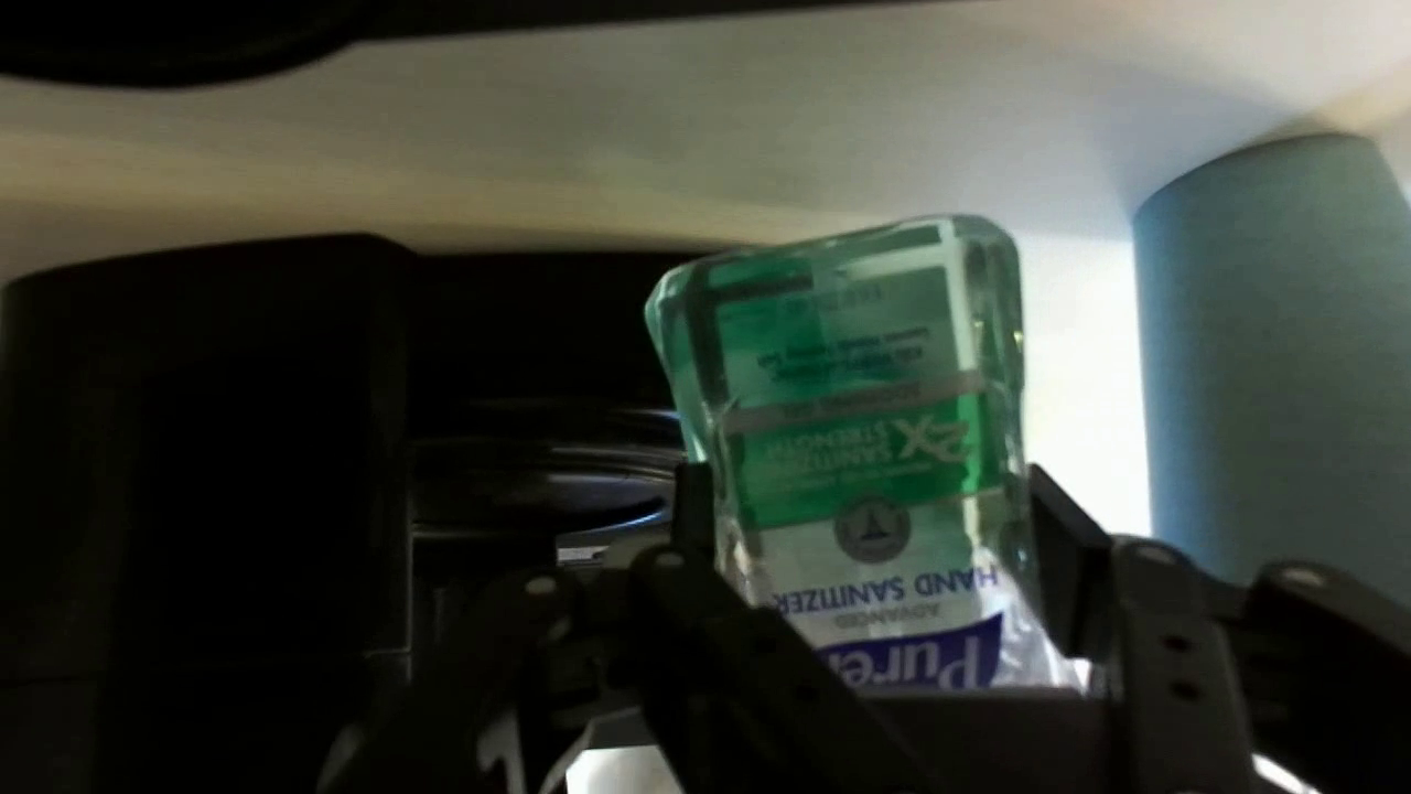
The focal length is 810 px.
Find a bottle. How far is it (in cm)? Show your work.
Location: (840, 340)
Edges: (717, 490), (1020, 448)
Size in pixels = √((1020 - 717)² + (490 - 448)²) = 306 px
Physical size ≈ 5.5 cm
Depth = focal length · physical size / size in pixels = 810 · 5.5 / 306 = 14.6 cm
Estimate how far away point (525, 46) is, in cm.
14.4
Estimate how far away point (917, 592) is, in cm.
14.4
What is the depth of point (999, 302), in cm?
14.4
